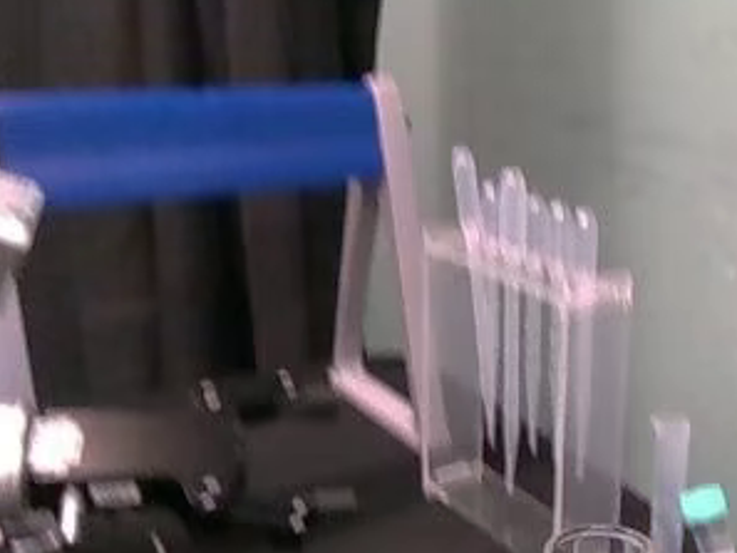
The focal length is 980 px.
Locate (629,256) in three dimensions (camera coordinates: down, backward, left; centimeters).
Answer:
(-2.3, -110.4, -30.1)

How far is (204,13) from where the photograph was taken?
1154 mm

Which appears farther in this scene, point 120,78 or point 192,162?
point 120,78

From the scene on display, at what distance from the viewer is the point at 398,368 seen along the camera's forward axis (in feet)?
3.11

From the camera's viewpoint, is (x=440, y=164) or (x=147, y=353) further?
(x=440, y=164)

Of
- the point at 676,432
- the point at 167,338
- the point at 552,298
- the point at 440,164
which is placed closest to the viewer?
the point at 676,432

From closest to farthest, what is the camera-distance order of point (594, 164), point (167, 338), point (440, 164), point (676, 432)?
point (676, 432)
point (594, 164)
point (167, 338)
point (440, 164)

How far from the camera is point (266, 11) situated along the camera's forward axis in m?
1.02

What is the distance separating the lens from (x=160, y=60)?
1197mm

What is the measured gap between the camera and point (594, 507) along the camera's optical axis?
1.880ft

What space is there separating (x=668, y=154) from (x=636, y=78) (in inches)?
3.87

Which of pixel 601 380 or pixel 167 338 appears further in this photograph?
pixel 167 338

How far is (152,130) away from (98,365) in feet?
2.36

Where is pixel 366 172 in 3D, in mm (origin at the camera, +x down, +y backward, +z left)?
(-79, -756, 0)

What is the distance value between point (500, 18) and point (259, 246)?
47.5 centimetres

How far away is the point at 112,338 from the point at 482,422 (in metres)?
0.73

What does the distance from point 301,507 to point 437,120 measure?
108.0 cm

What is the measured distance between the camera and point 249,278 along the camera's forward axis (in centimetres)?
110.3

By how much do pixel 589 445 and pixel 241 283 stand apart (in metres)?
0.74

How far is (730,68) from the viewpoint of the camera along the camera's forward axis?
91.7 centimetres

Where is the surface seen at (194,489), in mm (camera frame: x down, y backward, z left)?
(103, -489, 82)

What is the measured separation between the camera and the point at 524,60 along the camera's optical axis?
1.26 meters

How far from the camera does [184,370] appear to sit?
49.18 inches
